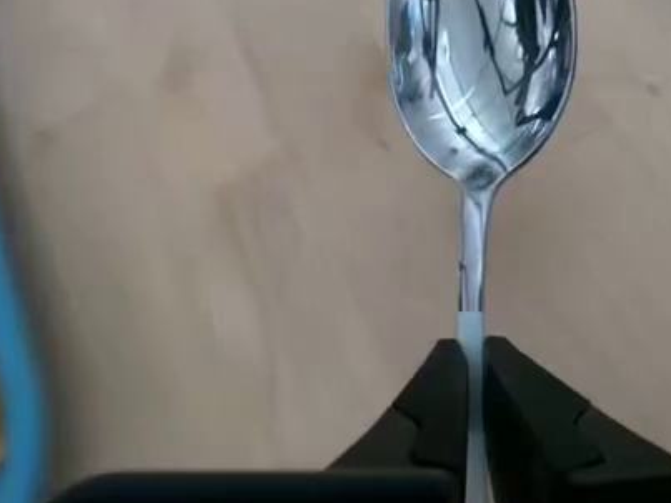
shiny spoon (x, y) = (483, 49)
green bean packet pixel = no green bean packet in view
the spot at (29, 80) observed depth = 24.7 cm
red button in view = false
distance from camera to the spot at (248, 185) = 19.2 cm
